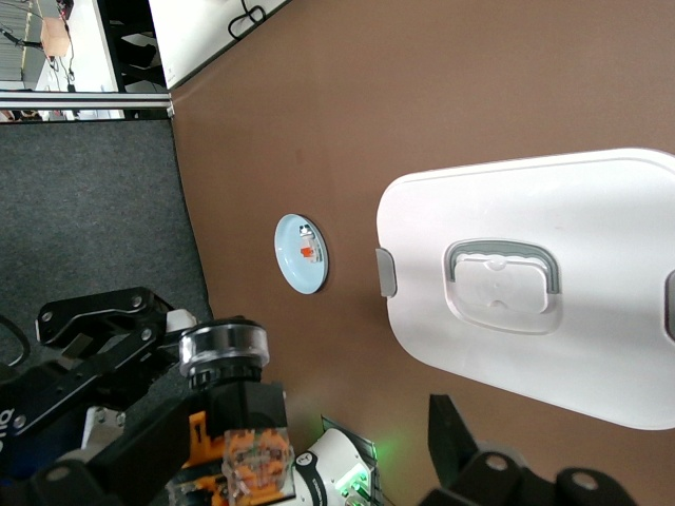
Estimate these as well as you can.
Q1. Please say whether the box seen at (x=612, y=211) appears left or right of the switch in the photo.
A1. right

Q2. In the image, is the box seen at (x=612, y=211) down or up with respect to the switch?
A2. up

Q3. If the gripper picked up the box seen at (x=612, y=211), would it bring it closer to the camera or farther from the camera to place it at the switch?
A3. closer

